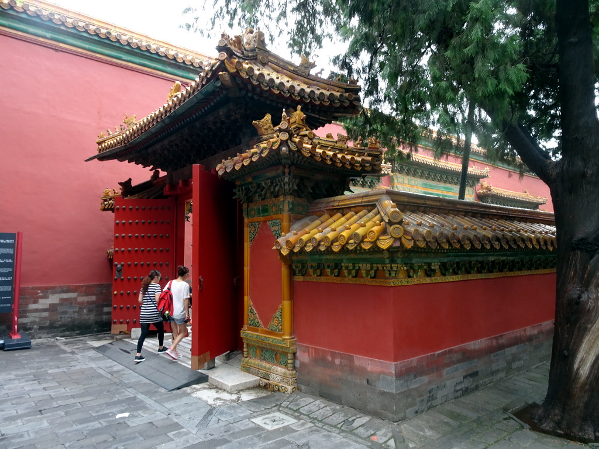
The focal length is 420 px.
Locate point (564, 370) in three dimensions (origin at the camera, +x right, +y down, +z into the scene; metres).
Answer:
(2.70, 1.49, 4.25)

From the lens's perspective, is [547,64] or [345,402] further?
[547,64]

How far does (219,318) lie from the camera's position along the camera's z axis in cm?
618

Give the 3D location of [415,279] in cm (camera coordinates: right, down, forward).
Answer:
(127, 60, 457)

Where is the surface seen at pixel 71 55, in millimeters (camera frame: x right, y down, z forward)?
(-5567, -4113, 10164)

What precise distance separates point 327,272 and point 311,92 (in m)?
2.62

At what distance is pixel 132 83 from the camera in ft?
36.3

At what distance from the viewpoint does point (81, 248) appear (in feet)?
32.3

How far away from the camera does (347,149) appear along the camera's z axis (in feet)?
18.2

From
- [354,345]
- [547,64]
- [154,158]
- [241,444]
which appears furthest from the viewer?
[154,158]

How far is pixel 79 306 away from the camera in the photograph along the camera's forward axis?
9.68 meters

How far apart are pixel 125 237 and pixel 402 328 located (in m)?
6.56

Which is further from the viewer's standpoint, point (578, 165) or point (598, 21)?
point (598, 21)

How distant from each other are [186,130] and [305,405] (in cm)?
475

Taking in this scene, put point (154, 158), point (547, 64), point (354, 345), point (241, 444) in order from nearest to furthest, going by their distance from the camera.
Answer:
point (241, 444) → point (354, 345) → point (547, 64) → point (154, 158)

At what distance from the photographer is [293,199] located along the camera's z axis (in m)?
5.39

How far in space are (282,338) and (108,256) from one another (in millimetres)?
6392

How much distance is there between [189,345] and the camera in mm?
7453

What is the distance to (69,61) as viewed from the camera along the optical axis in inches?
399

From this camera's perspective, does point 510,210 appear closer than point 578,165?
No

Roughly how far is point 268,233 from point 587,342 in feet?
12.3

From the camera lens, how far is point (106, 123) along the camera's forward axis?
10562mm

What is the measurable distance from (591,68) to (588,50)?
0.19 m
